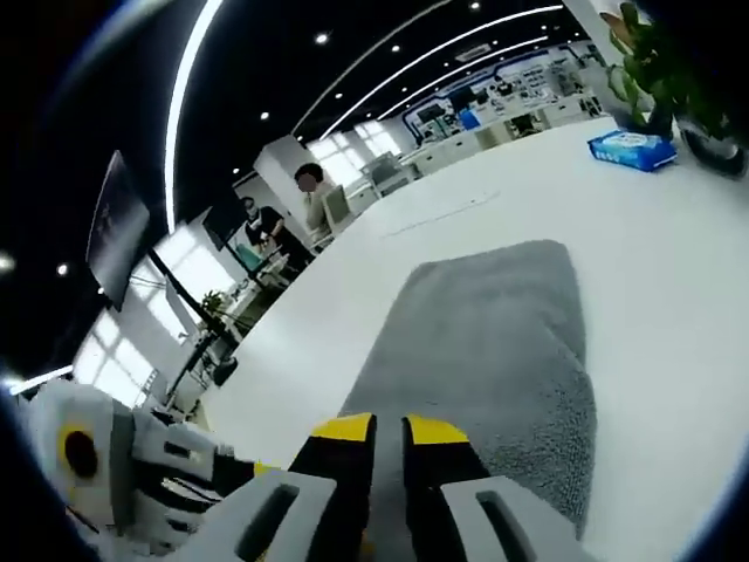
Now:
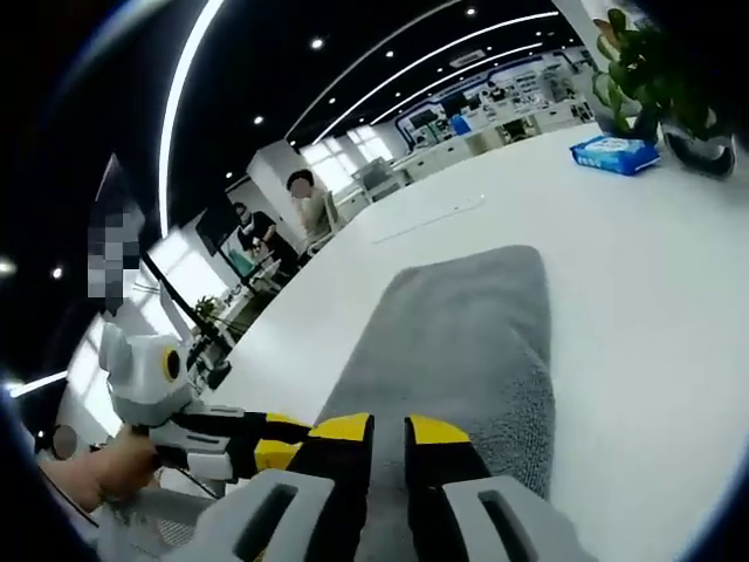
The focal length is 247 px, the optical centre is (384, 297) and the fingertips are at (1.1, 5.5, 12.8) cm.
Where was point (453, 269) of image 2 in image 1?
[475, 264]
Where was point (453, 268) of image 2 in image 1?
[475, 263]
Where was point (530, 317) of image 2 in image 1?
[561, 314]
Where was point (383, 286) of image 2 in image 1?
[400, 282]
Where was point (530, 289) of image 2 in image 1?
[561, 284]
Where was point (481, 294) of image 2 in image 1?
[508, 289]
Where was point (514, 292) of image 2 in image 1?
[544, 286]
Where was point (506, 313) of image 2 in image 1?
[537, 308]
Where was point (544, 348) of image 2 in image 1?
[581, 349]
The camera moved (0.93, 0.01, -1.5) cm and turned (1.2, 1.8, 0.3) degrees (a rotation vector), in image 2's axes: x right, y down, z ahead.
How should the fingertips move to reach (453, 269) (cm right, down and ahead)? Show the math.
Same point in image 1: (475, 264)
Lens distortion: too large to triangulate
Estimated depth ≈ 28.7 cm
Right of the camera ≈ 8.2 cm
Down from the camera ≈ -3.3 cm
From the fingertips = (right, down, depth) - fingertips = (8.2, -3.3, 28.7) - (1.1, 5.5, 12.8) = (7.1, -8.8, 15.9) cm
Between the fingers? no
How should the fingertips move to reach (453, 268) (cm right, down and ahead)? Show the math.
Same point in image 1: (475, 263)
Lens distortion: too large to triangulate
Estimated depth ≈ 29.0 cm
Right of the camera ≈ 8.3 cm
Down from the camera ≈ -3.4 cm
From the fingertips = (right, down, depth) - fingertips = (8.3, -3.4, 29.0) - (1.1, 5.5, 12.8) = (7.2, -8.9, 16.2) cm
Between the fingers? no
